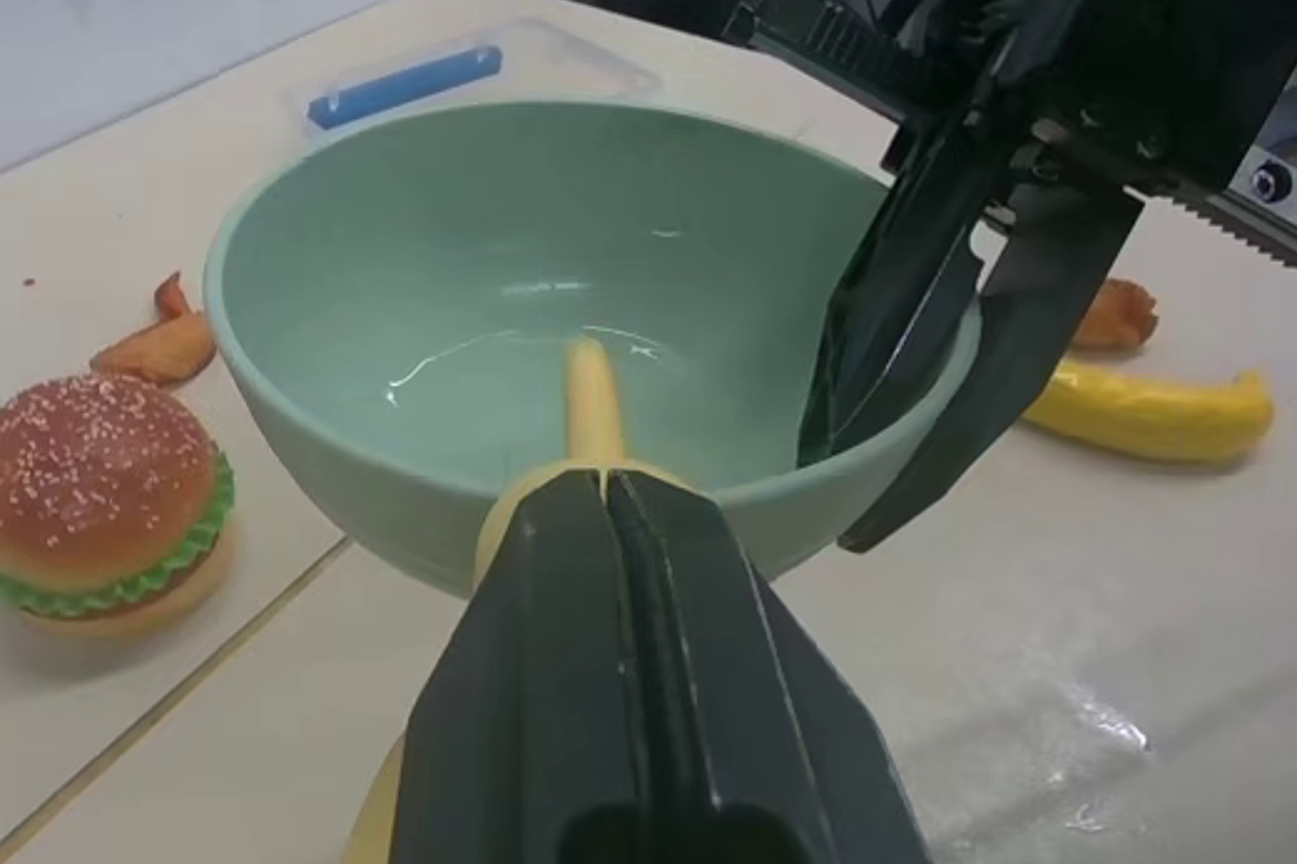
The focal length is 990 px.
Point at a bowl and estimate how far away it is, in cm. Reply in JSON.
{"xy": [402, 282], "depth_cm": 21.0}
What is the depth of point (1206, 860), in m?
0.281
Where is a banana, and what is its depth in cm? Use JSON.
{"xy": [1138, 414], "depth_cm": 39.7}
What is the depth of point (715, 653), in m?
0.064
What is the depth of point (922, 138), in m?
0.177
